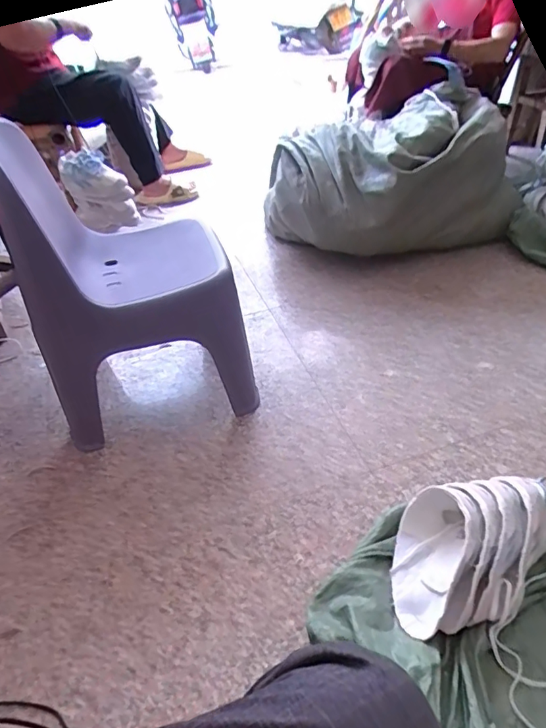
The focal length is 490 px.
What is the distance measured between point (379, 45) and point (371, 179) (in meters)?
1.036

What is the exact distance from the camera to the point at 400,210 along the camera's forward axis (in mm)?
1439

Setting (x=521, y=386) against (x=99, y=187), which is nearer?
(x=521, y=386)

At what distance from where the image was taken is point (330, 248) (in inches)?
60.36

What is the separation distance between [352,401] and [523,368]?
0.442 m

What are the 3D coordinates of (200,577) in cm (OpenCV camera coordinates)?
(-12.2, 35.8, 82.3)

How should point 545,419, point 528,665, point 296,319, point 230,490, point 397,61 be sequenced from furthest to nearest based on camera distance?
point 397,61
point 296,319
point 545,419
point 230,490
point 528,665

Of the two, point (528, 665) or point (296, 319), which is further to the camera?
point (296, 319)

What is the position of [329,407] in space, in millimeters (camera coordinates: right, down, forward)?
(129, 99, 1109)

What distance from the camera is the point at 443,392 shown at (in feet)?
3.750

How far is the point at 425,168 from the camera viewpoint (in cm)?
141.1

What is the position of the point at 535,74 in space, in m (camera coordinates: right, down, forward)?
(1.200, -1.323, 2.240)

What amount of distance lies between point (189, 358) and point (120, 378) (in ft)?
0.575

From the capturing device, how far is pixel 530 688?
68.1cm

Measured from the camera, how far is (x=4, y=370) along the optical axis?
3.796ft

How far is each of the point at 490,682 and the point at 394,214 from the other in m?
1.168

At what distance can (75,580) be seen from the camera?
2.677ft

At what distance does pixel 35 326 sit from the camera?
96.2cm

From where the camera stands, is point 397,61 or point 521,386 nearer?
point 521,386

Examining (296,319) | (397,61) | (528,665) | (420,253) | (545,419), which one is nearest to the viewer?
(528,665)

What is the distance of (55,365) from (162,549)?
1.495 feet

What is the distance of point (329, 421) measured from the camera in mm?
1079

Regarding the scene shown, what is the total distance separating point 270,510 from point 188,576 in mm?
184
